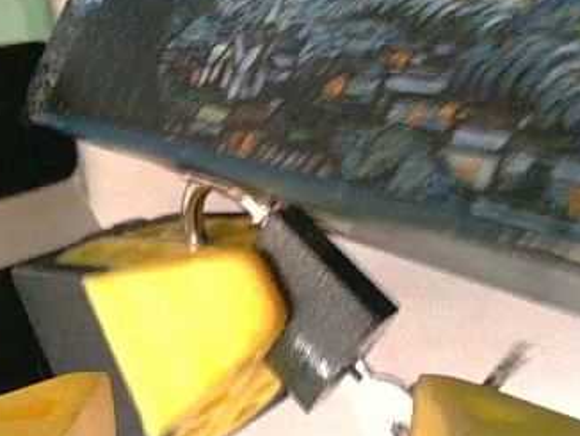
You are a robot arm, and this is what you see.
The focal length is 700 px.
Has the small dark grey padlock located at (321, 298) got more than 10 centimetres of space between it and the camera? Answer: Yes.
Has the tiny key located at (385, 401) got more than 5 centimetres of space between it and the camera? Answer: Yes.
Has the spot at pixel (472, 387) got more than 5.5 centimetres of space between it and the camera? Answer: Yes.
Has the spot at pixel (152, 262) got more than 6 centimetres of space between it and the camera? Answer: Yes.
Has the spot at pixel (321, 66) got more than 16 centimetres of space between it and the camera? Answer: No.
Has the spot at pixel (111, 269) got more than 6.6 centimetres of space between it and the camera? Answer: Yes.
